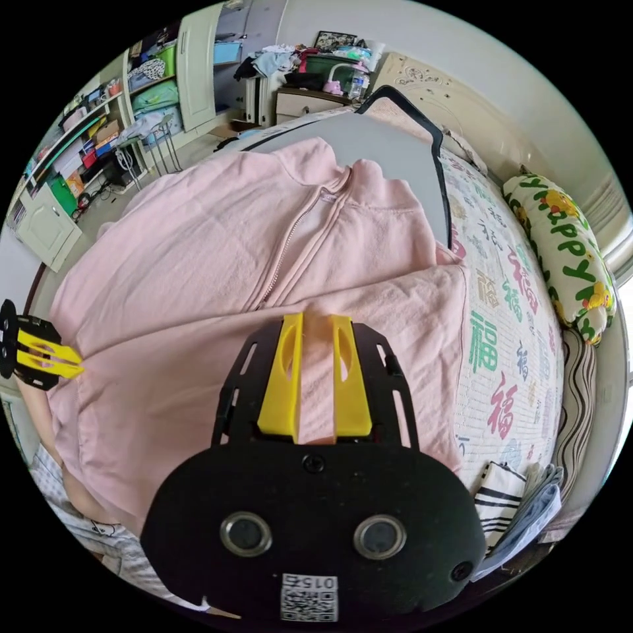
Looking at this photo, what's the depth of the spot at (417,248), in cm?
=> 23.3cm
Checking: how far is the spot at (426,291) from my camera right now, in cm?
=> 21.3cm
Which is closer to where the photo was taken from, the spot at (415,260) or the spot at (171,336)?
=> the spot at (171,336)
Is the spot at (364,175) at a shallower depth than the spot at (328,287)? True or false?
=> false
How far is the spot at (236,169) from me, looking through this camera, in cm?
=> 22.3cm
